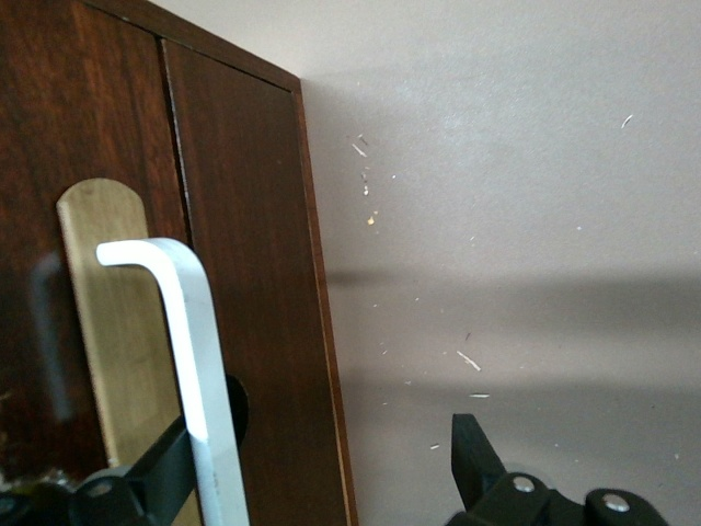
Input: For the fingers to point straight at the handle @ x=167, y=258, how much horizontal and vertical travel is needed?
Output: left: 4.6 cm / up: 6.8 cm
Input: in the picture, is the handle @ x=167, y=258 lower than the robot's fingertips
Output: no
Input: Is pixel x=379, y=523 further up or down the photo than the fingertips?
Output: down
